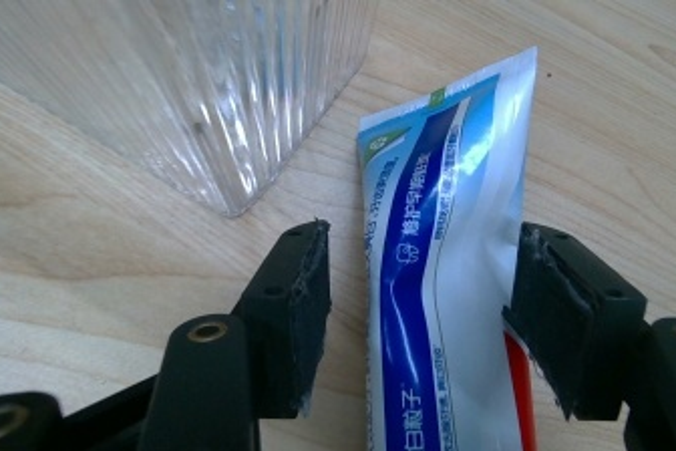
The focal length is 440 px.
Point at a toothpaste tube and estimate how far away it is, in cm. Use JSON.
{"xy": [443, 143], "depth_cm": 10.6}
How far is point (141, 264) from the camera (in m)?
0.12
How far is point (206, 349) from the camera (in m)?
0.06
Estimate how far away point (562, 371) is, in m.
0.08
